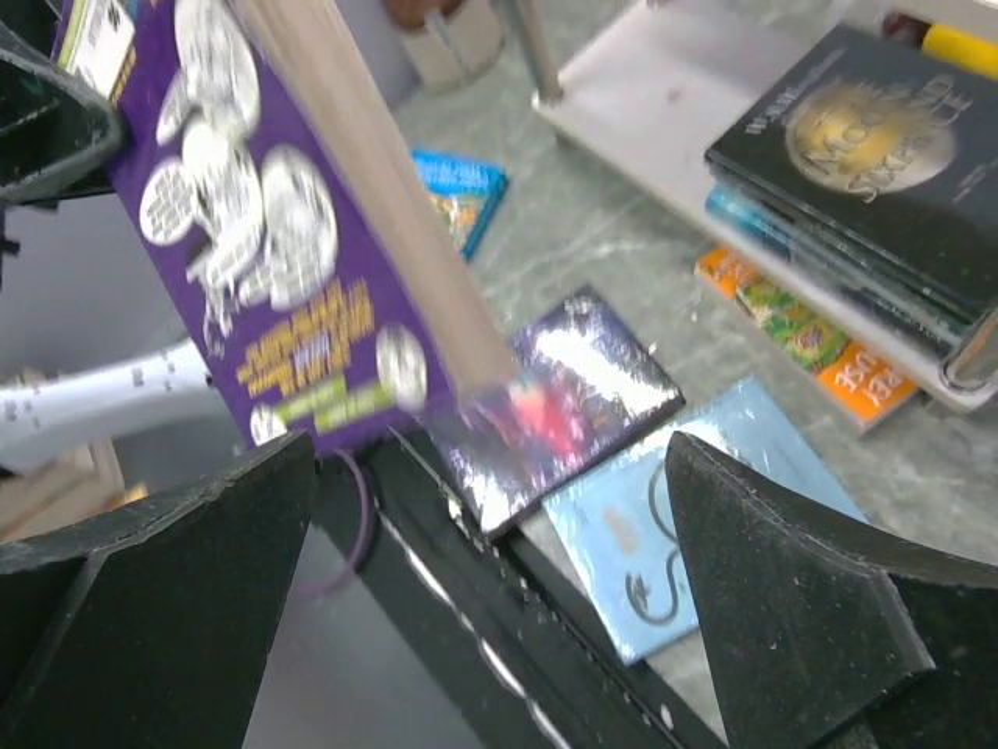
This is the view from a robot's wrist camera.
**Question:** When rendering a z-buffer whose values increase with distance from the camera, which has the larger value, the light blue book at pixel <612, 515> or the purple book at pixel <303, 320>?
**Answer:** The light blue book.

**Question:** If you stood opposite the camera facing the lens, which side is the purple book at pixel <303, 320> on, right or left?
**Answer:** Right.

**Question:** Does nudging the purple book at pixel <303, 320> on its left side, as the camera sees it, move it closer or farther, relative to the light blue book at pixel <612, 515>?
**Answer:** Closer.

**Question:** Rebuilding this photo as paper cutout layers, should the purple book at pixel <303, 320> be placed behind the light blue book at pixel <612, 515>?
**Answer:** No.

